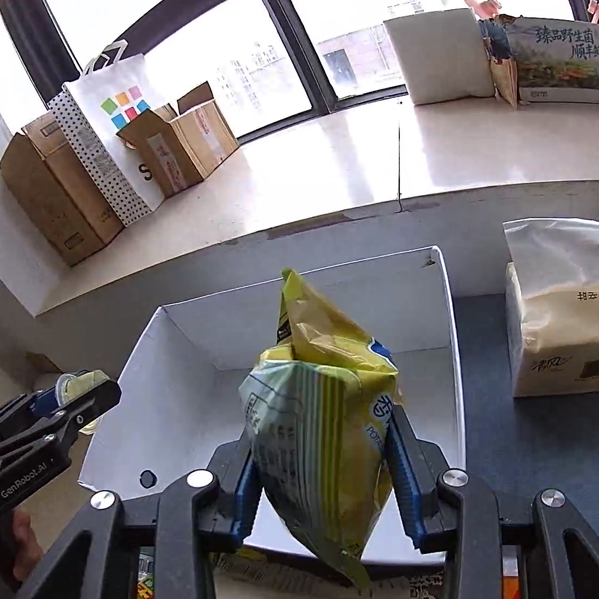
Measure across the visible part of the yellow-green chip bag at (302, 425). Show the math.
Actual span ~ 4.2 cm
Edges: (246, 419), (385, 434)
Span in pixels = sqrt((385 - 246)**2 + (434 - 419)**2) = 140 px
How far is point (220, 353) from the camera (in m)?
0.37
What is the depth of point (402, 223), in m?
0.29
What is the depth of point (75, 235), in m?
0.64
